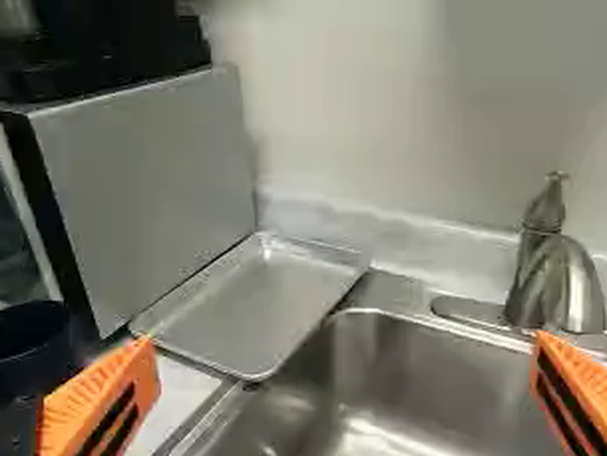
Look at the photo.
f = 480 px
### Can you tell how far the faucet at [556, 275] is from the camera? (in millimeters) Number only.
417

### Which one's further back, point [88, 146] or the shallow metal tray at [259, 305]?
shallow metal tray at [259, 305]

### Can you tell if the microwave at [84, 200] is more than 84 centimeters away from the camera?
Nope

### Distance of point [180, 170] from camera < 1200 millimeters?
Yep

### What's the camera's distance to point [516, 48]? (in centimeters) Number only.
58.7

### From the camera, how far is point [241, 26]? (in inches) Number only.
30.6

